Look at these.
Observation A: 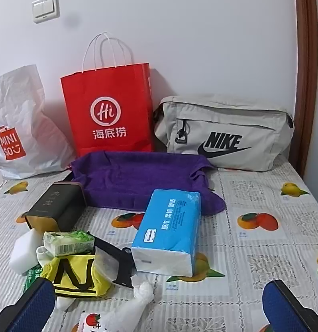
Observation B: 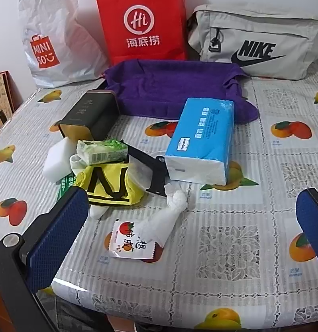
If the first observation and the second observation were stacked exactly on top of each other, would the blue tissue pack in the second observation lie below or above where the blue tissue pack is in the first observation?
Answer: Above
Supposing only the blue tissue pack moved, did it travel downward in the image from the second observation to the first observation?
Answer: Yes
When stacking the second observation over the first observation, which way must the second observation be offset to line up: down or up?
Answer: Down
